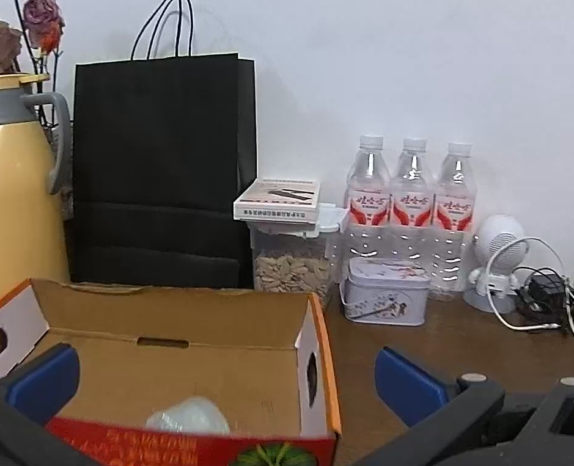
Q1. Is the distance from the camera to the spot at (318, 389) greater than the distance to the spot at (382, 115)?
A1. No

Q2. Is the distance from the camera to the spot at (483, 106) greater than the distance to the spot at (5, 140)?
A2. Yes

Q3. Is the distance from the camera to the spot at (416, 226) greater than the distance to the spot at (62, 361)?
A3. Yes

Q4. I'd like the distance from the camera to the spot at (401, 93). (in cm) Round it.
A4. 61 centimeters

